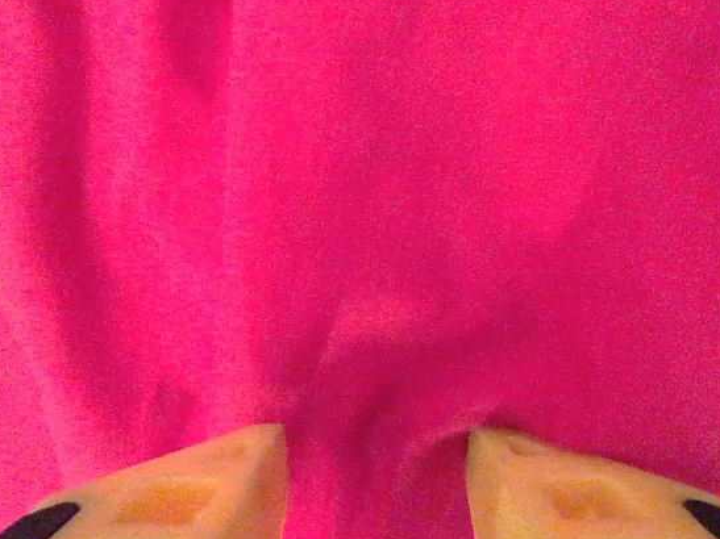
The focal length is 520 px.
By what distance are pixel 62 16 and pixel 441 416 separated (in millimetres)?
92

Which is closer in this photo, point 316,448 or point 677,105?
point 677,105

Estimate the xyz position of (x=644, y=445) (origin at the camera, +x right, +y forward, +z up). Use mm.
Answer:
(45, 81, -28)

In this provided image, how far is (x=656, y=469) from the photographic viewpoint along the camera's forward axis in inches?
3.24

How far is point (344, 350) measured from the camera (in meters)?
0.09

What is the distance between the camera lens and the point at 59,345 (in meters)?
0.10

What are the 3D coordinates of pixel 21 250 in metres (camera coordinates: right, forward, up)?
(-0.060, 0.093, 0.003)

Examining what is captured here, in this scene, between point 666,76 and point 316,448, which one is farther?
point 316,448

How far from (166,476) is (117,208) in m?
0.05

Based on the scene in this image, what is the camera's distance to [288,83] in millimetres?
77

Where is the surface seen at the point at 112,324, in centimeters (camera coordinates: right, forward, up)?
(-4.7, 9.8, -1.0)

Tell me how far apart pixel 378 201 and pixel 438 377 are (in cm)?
3.2

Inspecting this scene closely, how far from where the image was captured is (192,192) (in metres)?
0.09

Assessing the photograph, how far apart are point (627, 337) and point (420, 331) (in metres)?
0.03

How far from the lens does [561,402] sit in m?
0.08

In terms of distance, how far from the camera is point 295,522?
10.1 cm

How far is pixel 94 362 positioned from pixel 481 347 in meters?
0.07

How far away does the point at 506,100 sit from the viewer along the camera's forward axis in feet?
0.25

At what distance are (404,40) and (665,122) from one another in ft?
0.13

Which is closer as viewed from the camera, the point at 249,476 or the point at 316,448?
the point at 249,476

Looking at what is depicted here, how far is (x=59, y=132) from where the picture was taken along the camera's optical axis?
0.09 m
